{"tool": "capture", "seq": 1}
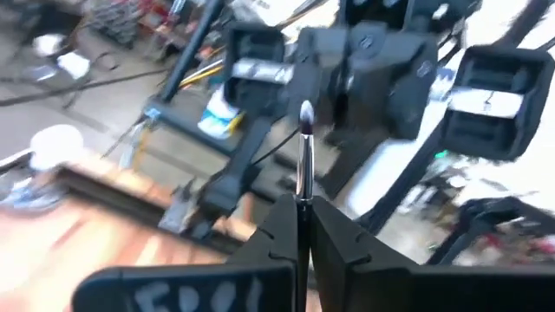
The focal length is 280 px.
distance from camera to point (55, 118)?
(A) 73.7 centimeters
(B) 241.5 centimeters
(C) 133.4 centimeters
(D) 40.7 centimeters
B
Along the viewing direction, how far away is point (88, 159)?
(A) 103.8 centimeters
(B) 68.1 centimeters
B
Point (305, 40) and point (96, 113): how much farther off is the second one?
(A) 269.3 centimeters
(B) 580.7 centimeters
A
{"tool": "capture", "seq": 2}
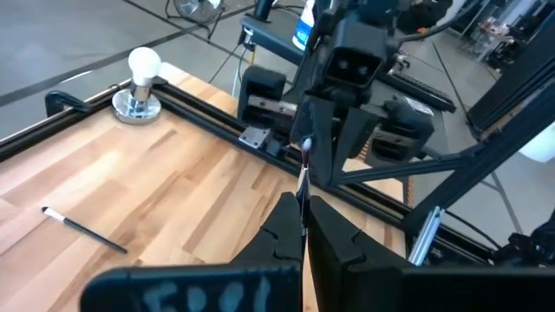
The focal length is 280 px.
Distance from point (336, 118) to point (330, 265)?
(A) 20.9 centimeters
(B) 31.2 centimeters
A
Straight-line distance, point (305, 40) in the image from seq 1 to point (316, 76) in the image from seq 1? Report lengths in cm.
2.3 centimeters
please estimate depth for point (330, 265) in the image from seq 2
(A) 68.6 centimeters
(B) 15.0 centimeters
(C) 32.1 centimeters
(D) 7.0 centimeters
D
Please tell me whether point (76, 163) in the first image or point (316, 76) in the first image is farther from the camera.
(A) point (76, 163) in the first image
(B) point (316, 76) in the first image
A
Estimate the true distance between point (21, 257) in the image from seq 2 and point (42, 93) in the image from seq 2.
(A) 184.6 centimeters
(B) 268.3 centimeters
A
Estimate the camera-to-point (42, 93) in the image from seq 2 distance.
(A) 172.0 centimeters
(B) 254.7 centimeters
A
